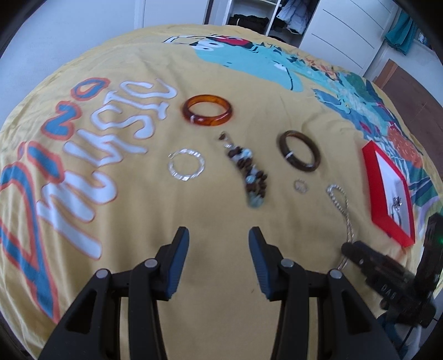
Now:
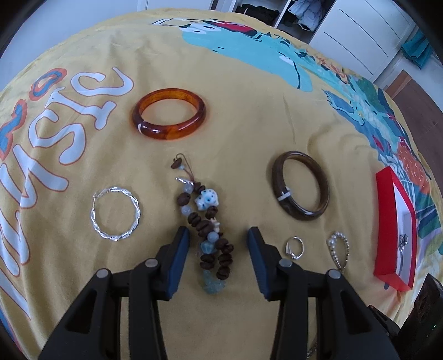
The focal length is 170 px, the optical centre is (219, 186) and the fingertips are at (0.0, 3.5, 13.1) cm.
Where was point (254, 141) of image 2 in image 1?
[265, 125]
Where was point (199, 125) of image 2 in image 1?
[230, 117]
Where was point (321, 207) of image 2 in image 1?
[315, 163]
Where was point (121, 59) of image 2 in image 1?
[158, 73]
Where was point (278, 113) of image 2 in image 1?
[279, 108]
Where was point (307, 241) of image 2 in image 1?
[309, 184]
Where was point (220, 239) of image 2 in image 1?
[258, 171]
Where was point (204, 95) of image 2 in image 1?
[228, 99]
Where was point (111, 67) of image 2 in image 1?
[154, 78]
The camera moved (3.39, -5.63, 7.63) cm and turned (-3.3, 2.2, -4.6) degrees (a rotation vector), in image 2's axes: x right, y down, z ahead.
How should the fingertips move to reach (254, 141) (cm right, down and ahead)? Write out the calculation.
Match in image 1: (265, 125)
Lens distortion: too large to triangulate
Depth by eye ~ 16.1 cm
Right of the camera ~ 3.4 cm
Down from the camera ~ -4.5 cm
From the fingertips = (right, down, depth) - fingertips = (3.4, -4.5, 16.1) - (0.0, 3.5, 13.1) = (3.4, -8.0, 3.0) cm
Would closing now pinch that exact spot? no
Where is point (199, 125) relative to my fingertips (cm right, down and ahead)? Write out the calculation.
Match in image 1: (230, 117)
Lens distortion: too large to triangulate
Depth by eye ~ 15.4 cm
Right of the camera ~ -1.9 cm
Down from the camera ~ -5.8 cm
From the fingertips = (right, down, depth) - fingertips = (-1.9, -5.8, 15.4) - (0.0, 3.5, 13.1) = (-1.9, -9.3, 2.3) cm
Would closing now pinch that exact spot? no
